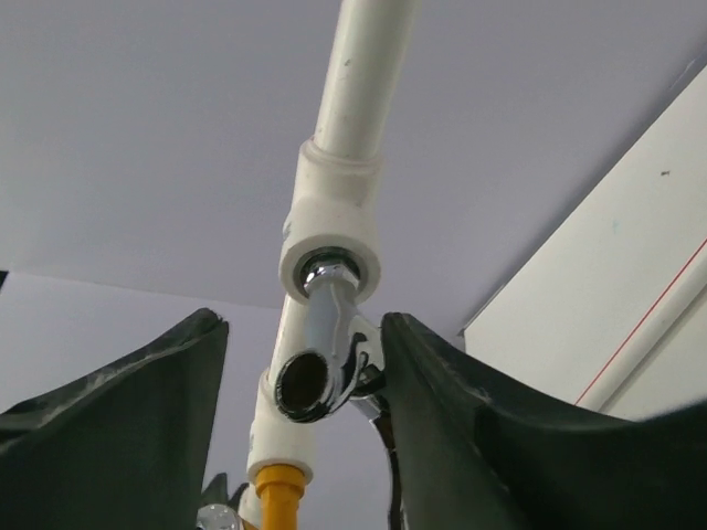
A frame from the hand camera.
Is the white pipe rail near (355,77) to the right of the parallel jaws? (yes/no)
Yes.
Please state how far the white pipe rail near (355,77) has to travel left/right, up/down and forward/back, in directions relative to the camera, to get to the white tee near (335,226). Answer in centimeters.
Left by 0.6 cm; down by 4.9 cm; forward by 1.2 cm.
